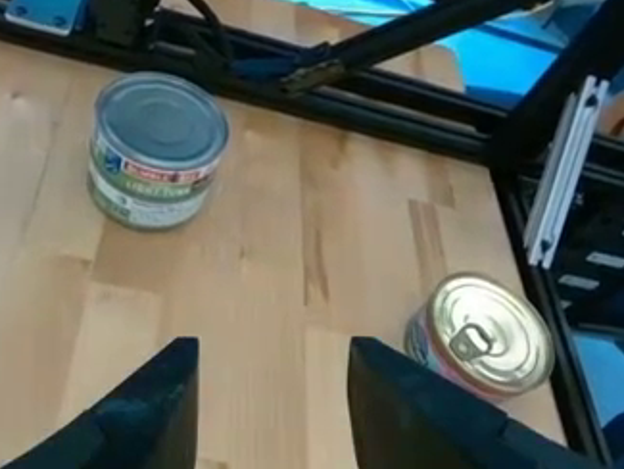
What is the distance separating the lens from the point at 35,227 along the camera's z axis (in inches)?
14.41

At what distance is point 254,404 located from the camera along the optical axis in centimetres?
35.5

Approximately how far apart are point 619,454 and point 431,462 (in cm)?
42.5

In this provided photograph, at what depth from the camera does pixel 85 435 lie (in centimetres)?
6.4

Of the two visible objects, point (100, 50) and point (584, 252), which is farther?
point (584, 252)

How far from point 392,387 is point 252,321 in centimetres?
30.7

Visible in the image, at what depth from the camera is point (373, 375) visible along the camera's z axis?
3.74 inches

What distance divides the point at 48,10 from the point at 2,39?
0.140 feet

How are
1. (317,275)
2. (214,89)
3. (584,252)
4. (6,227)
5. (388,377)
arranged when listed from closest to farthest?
(388,377) < (6,227) < (317,275) < (214,89) < (584,252)

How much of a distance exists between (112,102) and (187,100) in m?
0.049

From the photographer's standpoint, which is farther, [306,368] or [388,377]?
[306,368]

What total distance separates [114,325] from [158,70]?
9.12 inches

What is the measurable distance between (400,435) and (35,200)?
35.1cm

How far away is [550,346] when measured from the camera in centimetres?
40.8

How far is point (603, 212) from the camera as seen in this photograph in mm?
618

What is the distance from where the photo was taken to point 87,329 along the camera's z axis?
34.1cm

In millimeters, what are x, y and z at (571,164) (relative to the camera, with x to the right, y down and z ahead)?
(204, -55, 534)

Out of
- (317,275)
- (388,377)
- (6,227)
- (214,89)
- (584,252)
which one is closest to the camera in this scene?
(388,377)

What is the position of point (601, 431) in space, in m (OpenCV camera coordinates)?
(0.188, 0.130, 0.435)

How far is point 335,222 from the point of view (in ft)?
1.544

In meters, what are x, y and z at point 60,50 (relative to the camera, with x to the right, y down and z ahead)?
(-0.196, -0.143, 0.463)

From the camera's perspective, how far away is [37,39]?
1.497 ft

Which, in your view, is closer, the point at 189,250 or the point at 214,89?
the point at 189,250
